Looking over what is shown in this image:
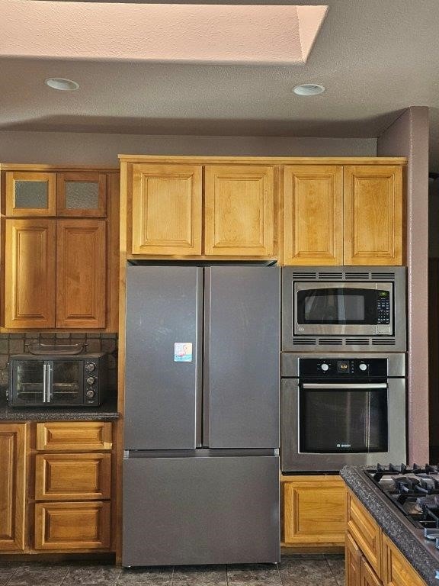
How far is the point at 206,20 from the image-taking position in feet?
8.24

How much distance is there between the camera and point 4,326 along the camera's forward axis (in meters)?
3.36

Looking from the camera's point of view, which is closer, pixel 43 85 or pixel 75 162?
pixel 43 85

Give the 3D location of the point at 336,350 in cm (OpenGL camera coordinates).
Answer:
(68, -34, -311)

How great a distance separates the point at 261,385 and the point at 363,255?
38.3 inches

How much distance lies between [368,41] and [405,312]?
152 centimetres

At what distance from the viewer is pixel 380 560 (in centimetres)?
162

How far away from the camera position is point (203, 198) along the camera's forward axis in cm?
315

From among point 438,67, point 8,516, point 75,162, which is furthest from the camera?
point 75,162

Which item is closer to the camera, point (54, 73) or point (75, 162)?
point (54, 73)

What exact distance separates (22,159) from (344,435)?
2805 mm

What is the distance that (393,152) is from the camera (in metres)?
3.38

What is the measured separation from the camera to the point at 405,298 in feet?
10.3

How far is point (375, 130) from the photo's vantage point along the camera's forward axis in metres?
3.56

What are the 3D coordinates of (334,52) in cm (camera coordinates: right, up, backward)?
(52, 109, -242)

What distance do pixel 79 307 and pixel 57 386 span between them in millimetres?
515

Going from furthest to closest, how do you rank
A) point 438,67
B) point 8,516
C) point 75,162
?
point 75,162, point 8,516, point 438,67

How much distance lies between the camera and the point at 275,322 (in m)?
3.06

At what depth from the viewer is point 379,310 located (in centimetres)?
312

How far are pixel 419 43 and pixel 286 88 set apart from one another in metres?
0.74

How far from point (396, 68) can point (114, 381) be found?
8.47 ft

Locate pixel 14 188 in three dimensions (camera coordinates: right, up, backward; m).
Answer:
(-1.30, 0.66, -3.38)
